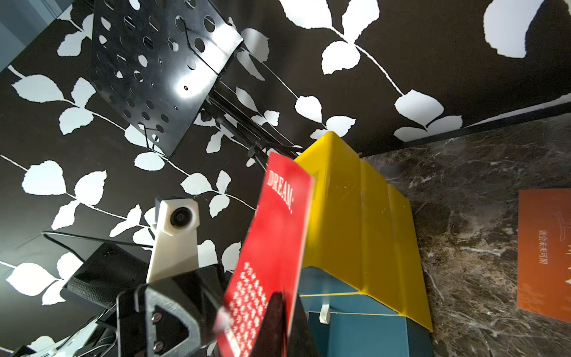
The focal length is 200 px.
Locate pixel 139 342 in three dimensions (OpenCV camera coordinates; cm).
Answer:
(-11.5, 12.0, 16.2)

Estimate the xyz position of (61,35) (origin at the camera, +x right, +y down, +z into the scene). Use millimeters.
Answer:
(-651, -407, 590)

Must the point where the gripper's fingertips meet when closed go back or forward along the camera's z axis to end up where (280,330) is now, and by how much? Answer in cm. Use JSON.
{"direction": "back", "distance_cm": 2.7}

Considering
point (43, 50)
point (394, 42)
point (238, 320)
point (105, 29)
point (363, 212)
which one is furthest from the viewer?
point (43, 50)

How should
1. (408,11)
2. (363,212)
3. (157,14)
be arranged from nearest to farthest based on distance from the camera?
1. (363,212)
2. (408,11)
3. (157,14)

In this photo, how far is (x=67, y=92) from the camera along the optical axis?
1.940ft

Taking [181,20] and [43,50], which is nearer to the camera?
[181,20]

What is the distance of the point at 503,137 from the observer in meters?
0.316

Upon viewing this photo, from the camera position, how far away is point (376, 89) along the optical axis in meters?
0.429

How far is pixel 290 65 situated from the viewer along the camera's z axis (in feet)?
1.594

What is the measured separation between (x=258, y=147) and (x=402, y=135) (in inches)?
14.28

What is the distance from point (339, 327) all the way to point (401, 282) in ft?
0.598

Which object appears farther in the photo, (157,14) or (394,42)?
(157,14)

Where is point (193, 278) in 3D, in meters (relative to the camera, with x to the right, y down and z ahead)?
(-0.087, 0.087, 0.196)

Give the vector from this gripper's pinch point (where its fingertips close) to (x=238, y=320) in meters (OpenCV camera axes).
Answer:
(-0.029, 0.032, 0.035)

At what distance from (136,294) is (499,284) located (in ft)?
1.318

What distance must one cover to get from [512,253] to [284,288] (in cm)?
32.9

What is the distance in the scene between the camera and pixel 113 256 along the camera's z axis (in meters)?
0.230

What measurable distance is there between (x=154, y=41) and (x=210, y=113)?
15.9 cm

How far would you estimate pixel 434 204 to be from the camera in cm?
35.4

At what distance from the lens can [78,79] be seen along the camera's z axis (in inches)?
23.76

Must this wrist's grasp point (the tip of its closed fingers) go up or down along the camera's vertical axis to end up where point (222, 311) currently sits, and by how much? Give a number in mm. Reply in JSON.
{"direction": "down", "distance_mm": 37}

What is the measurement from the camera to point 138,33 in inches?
15.55

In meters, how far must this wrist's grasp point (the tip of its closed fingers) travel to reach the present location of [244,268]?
0.048

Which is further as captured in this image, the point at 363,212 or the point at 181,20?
the point at 181,20

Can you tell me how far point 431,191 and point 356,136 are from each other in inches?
10.40

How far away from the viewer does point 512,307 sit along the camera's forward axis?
0.742ft
